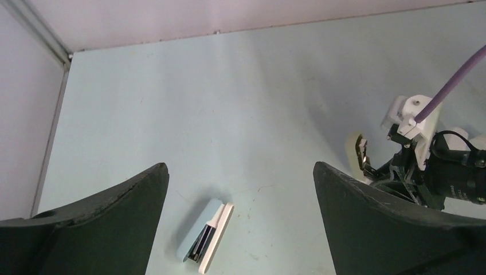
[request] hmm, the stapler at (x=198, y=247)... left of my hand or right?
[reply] left
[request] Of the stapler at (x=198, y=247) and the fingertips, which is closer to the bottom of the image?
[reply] the stapler at (x=198, y=247)
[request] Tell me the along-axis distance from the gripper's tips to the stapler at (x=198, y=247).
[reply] about 0.02 metres
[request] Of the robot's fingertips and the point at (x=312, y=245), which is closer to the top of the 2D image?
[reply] the robot's fingertips
